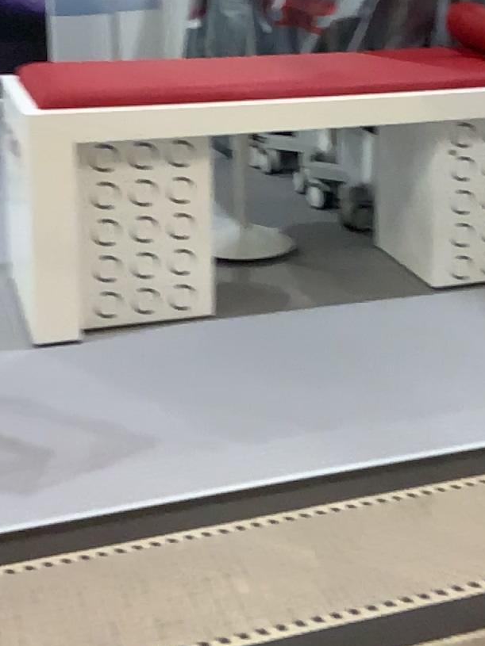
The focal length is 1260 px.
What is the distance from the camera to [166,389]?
377 centimetres

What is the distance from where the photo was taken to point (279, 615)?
2658 mm

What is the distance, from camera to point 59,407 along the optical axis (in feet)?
12.0

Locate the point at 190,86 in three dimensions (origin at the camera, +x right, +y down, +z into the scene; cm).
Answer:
(-18, -80, 427)

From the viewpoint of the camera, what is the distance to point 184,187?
168 inches

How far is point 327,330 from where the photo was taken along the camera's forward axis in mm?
4191

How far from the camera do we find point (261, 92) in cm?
423

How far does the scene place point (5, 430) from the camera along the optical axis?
11.6ft

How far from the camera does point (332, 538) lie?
116 inches

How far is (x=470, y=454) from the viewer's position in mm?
3331
